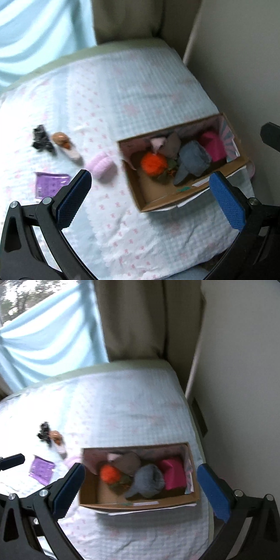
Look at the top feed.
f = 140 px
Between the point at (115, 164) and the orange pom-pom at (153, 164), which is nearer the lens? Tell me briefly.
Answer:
It's the orange pom-pom at (153, 164).
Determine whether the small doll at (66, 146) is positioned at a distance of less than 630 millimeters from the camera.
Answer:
yes
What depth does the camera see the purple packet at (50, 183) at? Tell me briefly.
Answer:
It's roughly 403 millimeters from the lens.
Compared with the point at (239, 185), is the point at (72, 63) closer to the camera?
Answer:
no
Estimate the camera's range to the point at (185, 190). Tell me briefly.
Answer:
Roughly 339 millimeters from the viewpoint.
